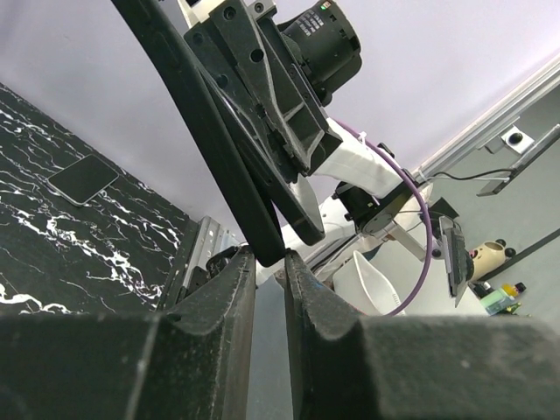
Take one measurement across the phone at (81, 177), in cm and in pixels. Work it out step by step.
Physical size ~ 7.7 cm
Opposite edges: (71, 164), (95, 195)
Size in pixels = sqrt((95 - 71)**2 + (195 - 164)**2) = 39 px
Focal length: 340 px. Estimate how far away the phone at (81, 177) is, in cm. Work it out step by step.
Depth = focal length * physical size / size in pixels = 340 * 7.7 / 39 = 67.1 cm
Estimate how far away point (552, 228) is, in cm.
256.4
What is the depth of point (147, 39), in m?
0.11
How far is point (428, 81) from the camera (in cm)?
70.2
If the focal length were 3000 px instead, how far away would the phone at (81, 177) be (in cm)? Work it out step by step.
Depth = focal length * physical size / size in pixels = 3000 * 7.7 / 39 = 592.3 cm
